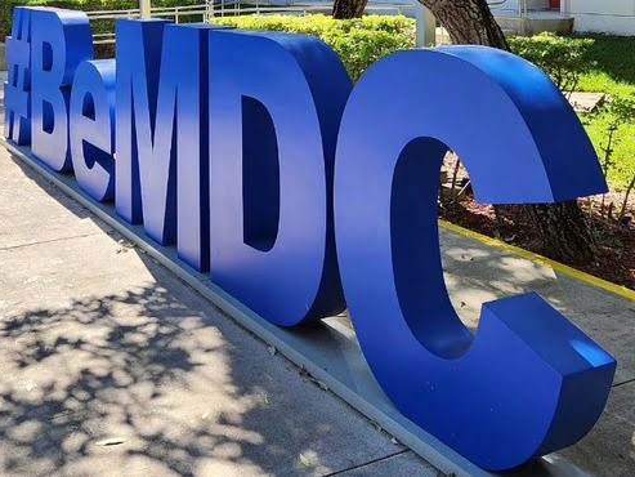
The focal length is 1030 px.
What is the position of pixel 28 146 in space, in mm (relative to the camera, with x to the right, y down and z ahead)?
(-2999, -957, 10672)

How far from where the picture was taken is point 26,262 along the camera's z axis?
689 cm

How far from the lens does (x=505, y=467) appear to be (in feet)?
12.9

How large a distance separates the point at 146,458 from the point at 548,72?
17.3 ft

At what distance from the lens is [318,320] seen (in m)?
5.49

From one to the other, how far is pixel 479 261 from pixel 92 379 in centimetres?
288

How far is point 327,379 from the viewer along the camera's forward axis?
192 inches

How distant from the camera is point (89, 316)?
5.85 meters

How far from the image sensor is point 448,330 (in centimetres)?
447

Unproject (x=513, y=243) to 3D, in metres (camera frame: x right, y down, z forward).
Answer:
(1.38, 0.03, 7.34)

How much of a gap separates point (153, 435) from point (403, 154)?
5.27 feet

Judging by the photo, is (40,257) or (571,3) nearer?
(40,257)

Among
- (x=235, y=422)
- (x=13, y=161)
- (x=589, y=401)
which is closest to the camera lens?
(x=589, y=401)

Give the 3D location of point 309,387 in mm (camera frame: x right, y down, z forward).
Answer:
(-37, 705, 4895)

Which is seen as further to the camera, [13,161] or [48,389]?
[13,161]

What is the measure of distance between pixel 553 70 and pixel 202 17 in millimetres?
13583

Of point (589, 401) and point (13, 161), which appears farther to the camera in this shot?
point (13, 161)

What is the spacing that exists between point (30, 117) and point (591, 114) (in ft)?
18.0

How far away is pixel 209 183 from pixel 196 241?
443 mm

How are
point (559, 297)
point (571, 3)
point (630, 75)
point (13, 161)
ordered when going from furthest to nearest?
point (571, 3) → point (630, 75) → point (13, 161) → point (559, 297)

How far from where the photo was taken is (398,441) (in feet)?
14.3

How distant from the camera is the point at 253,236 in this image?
229 inches

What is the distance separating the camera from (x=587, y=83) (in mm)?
13267
